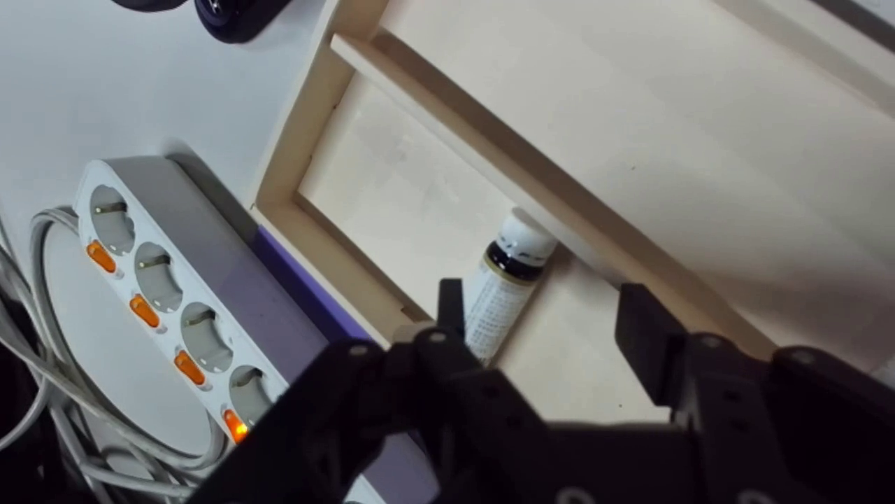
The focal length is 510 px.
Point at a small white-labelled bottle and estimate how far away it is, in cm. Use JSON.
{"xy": [517, 253], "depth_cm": 19.3}
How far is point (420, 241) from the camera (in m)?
0.231
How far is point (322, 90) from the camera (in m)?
0.219
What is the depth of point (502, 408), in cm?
9.2
